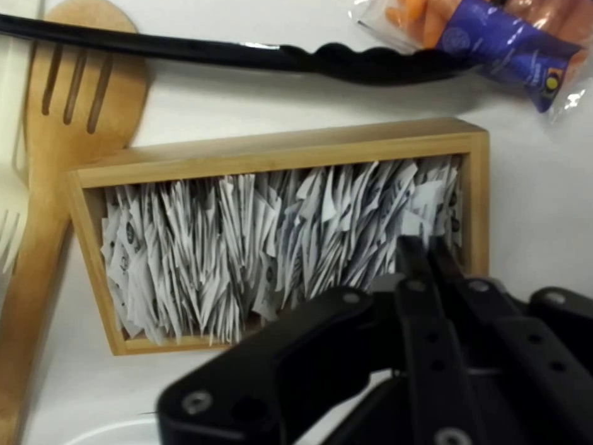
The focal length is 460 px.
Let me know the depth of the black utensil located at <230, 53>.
207 mm
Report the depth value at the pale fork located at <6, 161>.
253 mm
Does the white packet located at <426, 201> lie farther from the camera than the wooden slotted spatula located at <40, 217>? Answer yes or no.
no
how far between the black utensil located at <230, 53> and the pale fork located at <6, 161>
136 mm
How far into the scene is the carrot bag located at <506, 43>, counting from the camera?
190 mm
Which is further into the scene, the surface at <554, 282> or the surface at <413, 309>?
the surface at <554, 282>
